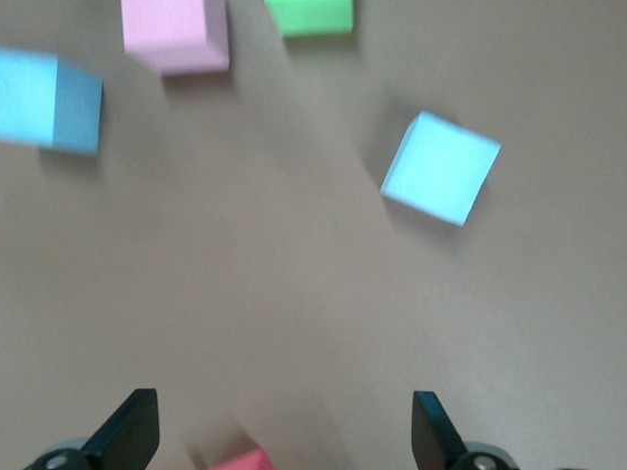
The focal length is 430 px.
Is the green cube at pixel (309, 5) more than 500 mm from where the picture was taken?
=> Nope
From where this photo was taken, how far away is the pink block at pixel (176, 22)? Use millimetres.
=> 313 mm
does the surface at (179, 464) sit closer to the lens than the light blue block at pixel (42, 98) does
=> Nope
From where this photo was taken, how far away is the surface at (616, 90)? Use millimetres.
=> 346 mm
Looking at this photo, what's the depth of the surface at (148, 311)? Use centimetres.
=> 39.9 cm
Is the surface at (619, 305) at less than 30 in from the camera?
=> Yep
